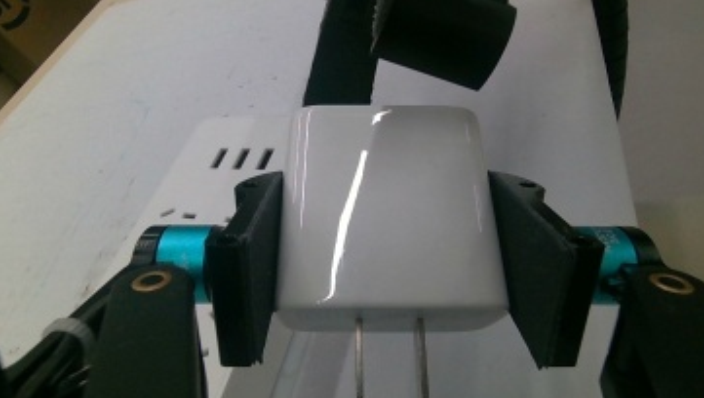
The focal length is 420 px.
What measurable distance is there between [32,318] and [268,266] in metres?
0.23

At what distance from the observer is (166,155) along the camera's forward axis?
28.3 centimetres

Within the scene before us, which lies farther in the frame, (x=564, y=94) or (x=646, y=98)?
(x=646, y=98)

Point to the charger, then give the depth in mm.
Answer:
(383,213), 83 mm

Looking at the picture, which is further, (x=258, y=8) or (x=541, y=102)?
(x=258, y=8)

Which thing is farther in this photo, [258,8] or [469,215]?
[258,8]

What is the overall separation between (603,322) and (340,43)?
129 millimetres

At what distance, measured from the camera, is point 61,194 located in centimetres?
29.7

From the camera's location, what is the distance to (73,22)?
2269 millimetres

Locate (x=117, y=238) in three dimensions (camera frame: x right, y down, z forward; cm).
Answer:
(-13.9, 2.4, 24.8)

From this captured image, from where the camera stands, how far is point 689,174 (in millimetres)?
787

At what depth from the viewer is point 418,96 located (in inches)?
9.35

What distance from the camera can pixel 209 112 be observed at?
0.30 meters

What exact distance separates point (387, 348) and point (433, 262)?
9.3 centimetres

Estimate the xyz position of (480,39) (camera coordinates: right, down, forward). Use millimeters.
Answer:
(30, -37, 99)

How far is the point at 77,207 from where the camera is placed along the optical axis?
11.05 inches

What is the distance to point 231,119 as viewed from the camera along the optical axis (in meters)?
0.23

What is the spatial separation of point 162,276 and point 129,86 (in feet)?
1.17
